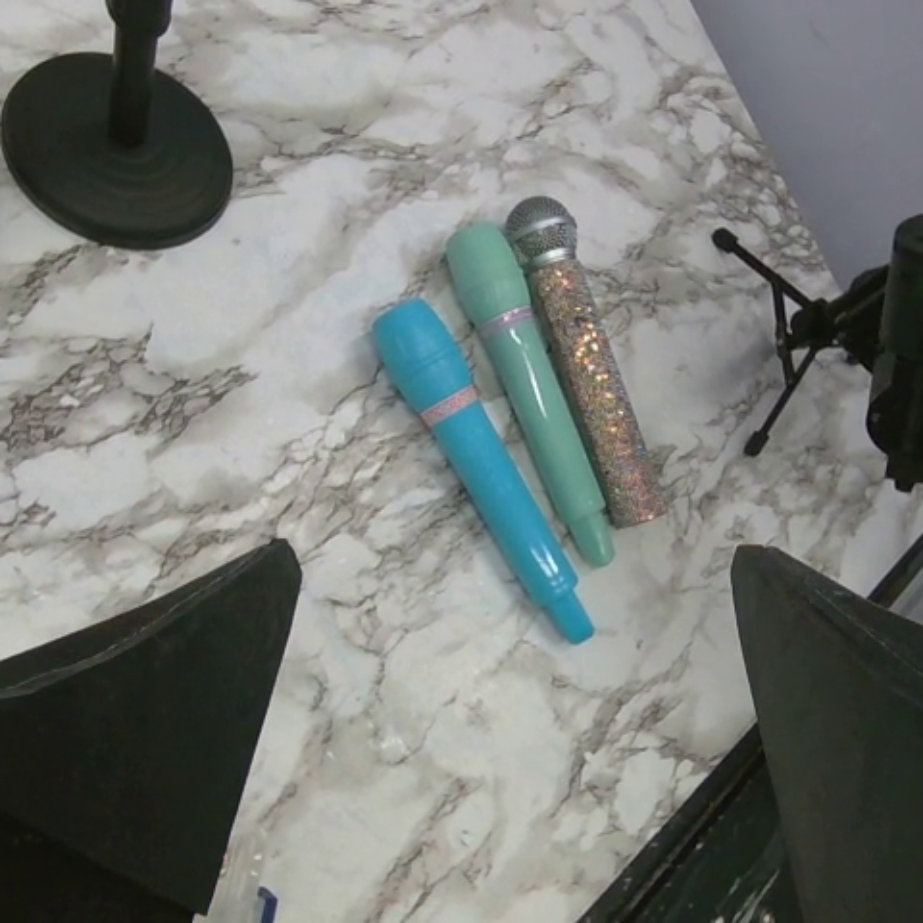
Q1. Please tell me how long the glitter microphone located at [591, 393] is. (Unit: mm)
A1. Maybe 230 millimeters.

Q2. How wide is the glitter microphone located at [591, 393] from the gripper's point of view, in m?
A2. Maybe 0.040 meters.

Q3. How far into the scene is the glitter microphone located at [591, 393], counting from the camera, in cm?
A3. Somewhere near 50.5 centimeters.

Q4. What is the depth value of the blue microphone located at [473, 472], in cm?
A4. Depth: 45.3 centimeters.

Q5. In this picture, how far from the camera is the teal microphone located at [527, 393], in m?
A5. Close to 0.486 meters.

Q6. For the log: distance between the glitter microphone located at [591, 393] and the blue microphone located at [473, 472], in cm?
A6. About 10.4 centimeters, straight-line.

